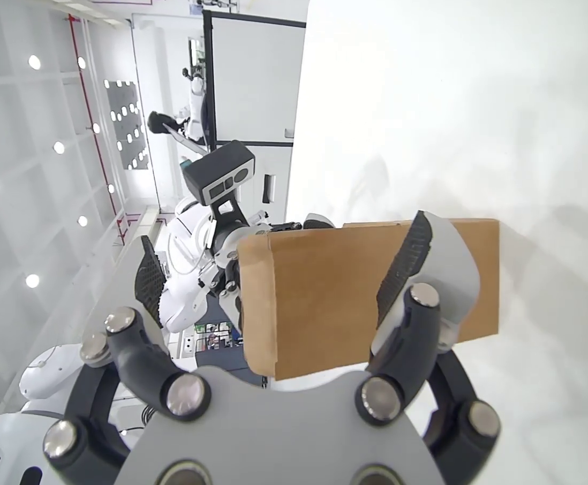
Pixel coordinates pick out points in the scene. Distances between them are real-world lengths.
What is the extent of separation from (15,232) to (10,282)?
2.280ft

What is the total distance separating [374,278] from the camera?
0.490 ft

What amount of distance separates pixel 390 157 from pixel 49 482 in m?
0.618

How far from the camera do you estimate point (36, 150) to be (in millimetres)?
3671

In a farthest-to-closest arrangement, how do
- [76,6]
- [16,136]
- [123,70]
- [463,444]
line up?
1. [123,70]
2. [76,6]
3. [16,136]
4. [463,444]

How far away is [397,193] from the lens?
0.898 feet

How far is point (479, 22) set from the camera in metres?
0.162

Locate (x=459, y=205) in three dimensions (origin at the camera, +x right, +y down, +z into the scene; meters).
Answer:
(0.131, -0.029, 0.200)

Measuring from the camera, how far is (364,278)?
0.484 feet

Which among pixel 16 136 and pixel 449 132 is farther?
pixel 16 136

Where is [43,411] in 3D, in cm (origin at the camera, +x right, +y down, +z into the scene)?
(-44.1, 30.0, 43.0)

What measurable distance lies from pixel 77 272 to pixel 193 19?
18.170ft

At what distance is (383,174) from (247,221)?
0.178m

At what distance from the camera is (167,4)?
4.547 meters

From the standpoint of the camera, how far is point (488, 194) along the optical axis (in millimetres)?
176

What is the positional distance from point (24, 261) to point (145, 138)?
3483 mm

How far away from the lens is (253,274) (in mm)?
139

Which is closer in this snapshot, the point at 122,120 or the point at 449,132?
the point at 449,132

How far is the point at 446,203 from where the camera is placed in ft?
0.693

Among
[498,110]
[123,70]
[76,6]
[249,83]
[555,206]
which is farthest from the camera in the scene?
[123,70]

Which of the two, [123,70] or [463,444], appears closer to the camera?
[463,444]

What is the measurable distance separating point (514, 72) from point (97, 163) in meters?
7.085

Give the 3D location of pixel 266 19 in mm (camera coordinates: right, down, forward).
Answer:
(-78, -629, 654)
